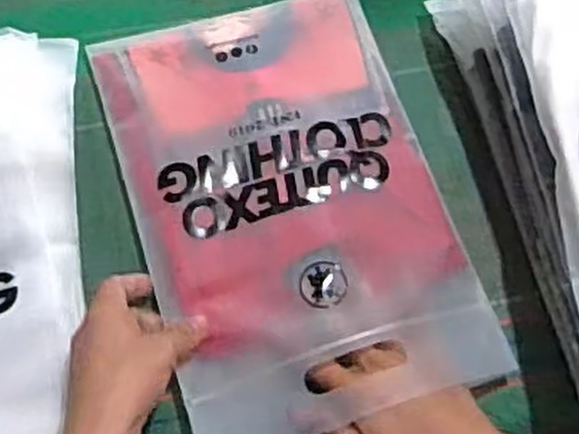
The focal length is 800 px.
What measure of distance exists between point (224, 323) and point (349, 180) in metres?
0.15

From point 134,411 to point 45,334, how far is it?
0.392 ft

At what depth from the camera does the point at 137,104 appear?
2.168ft

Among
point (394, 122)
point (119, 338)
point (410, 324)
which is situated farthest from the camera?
point (394, 122)

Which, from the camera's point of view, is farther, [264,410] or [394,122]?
[394,122]

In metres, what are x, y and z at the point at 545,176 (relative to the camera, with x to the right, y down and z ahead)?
(0.183, -0.030, 0.571)

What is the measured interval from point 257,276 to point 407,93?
0.22m

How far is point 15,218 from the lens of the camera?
0.62 m

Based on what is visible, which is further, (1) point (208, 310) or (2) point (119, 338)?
(1) point (208, 310)

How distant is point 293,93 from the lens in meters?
0.66

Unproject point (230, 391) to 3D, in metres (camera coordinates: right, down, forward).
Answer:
(-0.042, 0.124, 0.587)

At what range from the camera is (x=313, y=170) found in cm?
64.1

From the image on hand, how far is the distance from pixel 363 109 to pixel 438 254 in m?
0.14

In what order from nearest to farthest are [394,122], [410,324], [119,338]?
[119,338]
[410,324]
[394,122]

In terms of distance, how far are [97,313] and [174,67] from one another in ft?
0.74

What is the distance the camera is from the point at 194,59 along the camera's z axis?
671 mm

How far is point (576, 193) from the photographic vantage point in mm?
543

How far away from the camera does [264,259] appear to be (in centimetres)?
61.8

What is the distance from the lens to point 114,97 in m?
0.67

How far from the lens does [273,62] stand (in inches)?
26.48

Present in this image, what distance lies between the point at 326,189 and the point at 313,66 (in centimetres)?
11.3

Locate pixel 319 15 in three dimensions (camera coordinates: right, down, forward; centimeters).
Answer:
(2.7, -18.0, 70.3)
